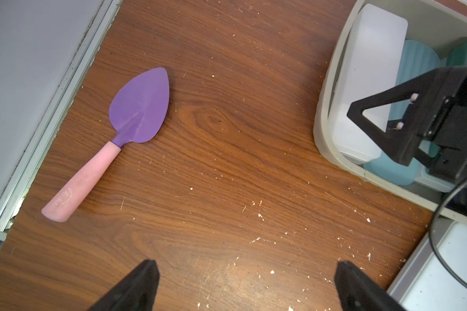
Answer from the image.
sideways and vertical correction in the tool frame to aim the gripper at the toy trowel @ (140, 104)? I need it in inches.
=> 5.9 inches left, then 1.1 inches up
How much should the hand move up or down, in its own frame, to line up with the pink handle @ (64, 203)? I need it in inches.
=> 2.2 inches down
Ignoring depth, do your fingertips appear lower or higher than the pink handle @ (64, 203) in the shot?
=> lower
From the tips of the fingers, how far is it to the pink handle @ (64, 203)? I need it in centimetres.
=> 24.2 centimetres
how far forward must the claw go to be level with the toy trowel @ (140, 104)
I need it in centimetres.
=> 20.0 centimetres
